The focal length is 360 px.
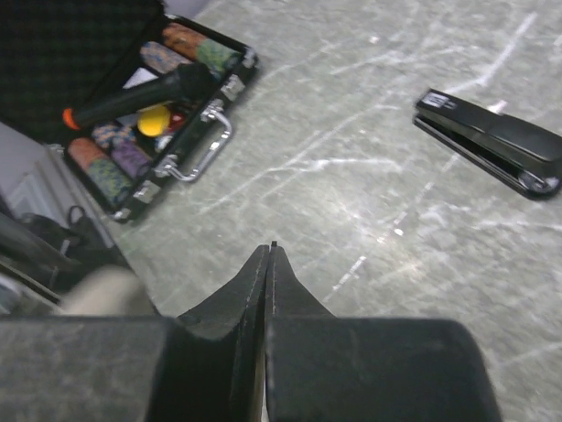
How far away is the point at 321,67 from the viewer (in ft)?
1.550

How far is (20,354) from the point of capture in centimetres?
3.2

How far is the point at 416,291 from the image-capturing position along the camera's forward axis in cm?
33.3

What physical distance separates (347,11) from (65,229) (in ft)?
1.668

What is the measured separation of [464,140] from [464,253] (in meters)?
0.115

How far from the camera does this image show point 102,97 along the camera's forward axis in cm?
52.8

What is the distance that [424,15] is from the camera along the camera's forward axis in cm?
43.9

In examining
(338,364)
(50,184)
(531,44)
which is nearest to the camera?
(338,364)

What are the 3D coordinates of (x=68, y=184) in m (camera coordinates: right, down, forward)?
(-0.351, -0.044, 0.592)

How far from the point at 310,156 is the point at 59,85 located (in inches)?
16.33

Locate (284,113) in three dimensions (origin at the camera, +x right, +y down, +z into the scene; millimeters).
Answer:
(4, -127, 469)

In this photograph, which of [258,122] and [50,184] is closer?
[258,122]

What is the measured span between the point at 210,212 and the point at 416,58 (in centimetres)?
31.3

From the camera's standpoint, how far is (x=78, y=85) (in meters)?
0.565

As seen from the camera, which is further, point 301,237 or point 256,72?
point 256,72

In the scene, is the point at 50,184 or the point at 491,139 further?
the point at 50,184

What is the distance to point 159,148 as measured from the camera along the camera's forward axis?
50.2cm

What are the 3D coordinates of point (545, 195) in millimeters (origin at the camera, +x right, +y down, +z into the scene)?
(238, -14, 318)

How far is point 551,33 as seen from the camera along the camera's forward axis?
1.210 feet

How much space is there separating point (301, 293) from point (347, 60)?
431 mm

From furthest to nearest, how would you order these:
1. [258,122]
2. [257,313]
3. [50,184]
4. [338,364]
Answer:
1. [50,184]
2. [258,122]
3. [257,313]
4. [338,364]

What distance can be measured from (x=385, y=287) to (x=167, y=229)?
289 millimetres

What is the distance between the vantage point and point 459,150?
0.361 meters
